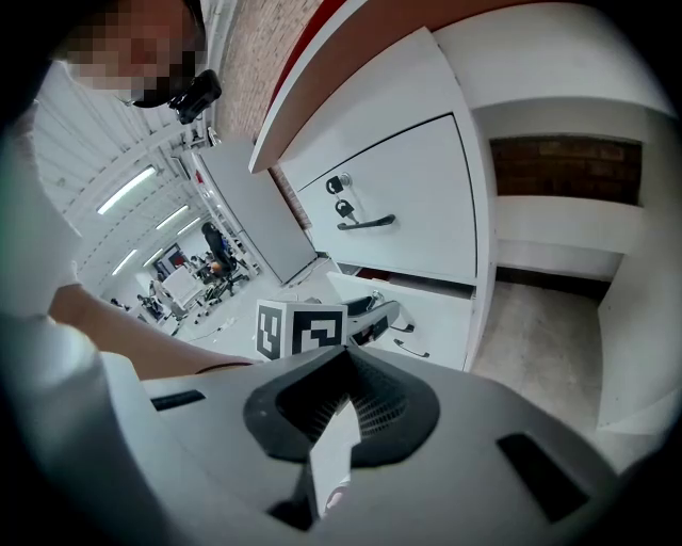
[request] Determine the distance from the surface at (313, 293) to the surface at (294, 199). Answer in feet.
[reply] 3.0 feet
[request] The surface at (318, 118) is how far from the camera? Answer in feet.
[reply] 0.5 feet
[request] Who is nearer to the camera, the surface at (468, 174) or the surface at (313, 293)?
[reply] the surface at (468, 174)
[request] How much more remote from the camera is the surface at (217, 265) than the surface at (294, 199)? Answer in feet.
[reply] 2.1 feet
